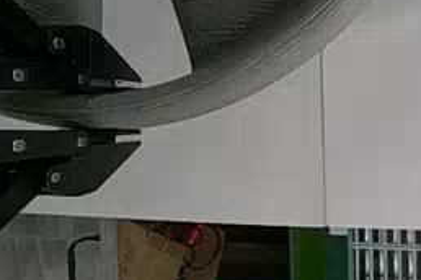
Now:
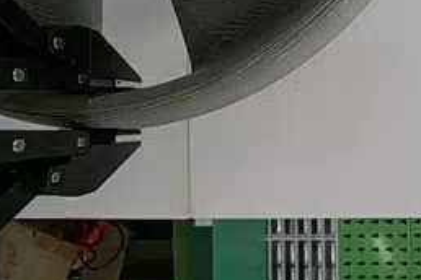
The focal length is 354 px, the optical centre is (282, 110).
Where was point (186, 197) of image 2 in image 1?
[322, 207]
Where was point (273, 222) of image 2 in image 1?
[360, 230]
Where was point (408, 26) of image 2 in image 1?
out of view
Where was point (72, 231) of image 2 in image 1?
[179, 233]
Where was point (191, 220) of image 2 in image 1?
[326, 229]
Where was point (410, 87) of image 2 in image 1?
out of view
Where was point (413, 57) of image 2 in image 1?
out of view
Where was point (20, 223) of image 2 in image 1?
[134, 223]
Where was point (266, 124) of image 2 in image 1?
[404, 133]
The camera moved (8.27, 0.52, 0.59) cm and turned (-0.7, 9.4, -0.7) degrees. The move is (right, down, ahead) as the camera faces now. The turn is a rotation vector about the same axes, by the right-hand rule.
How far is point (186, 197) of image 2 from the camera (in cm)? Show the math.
Match in image 1: (322, 207)
Lens distortion: small
With the camera's turn undone = (322, 207) rotated by (0.7, -9.4, 0.7) degrees = (263, 202)
Parallax in x = 263 - 186 = 77 px
Pixels from centre = 263 - 282 = -19 px
Depth = (focal length · move right - pixels from centre · move ahead) / parallax = (354 · 8.27 - (-19) · 0.59) / 77 = (2927.58 - (-11.21)) / 77 = 2938.79 / 77 = 38.2 cm
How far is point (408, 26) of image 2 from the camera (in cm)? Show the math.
Match in image 1: out of view, so can't triangulate
Depth ≈ 37.8 cm
